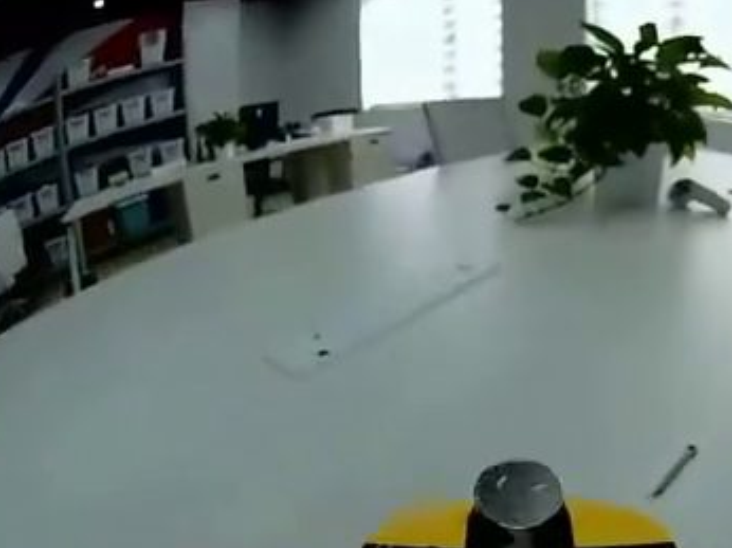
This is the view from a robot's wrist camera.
camera-to-surface at <193, 386> distance (m):
0.39
camera-to-surface at <216, 214> distance (m):
2.69
camera-to-surface at <493, 43> distance (m):
2.85
camera-to-surface at <263, 513> distance (m):
0.25
camera-to-surface at <369, 113> distance (m):
4.15
camera-to-surface at <166, 58> distance (m):
4.47
distance from camera to the surface at <568, 231> (m):
0.62
